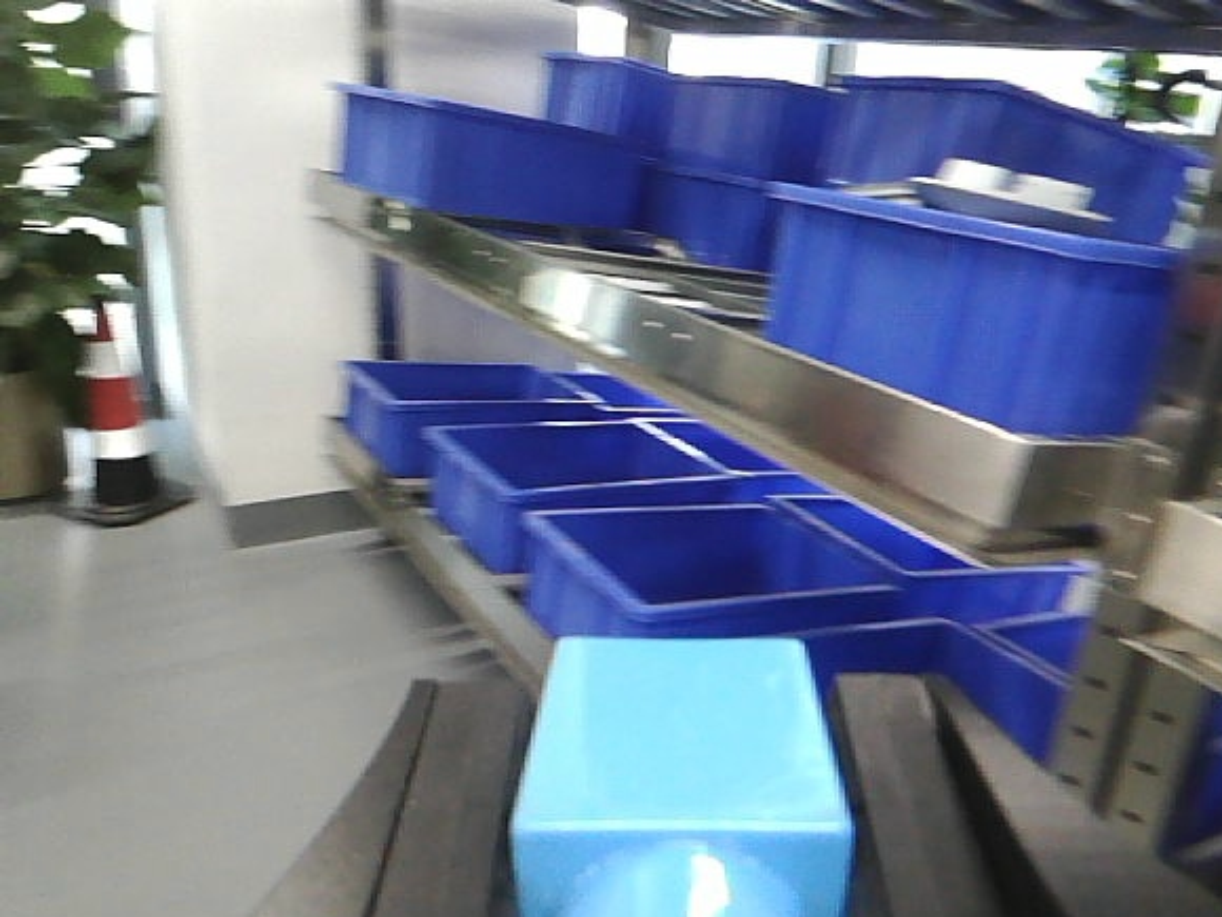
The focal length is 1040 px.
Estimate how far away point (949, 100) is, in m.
1.378
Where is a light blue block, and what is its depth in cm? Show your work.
Pixel: (681, 827)
Edge pixels: (513, 825), (850, 825)
Apparent size = 850 - 513 = 337 px
Real size ≈ 2.9 cm
Distance = focal length × real size / apparent size = 1040 × 2.9 / 337 = 8.9 cm
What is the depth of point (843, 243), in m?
0.969
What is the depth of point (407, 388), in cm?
220.6
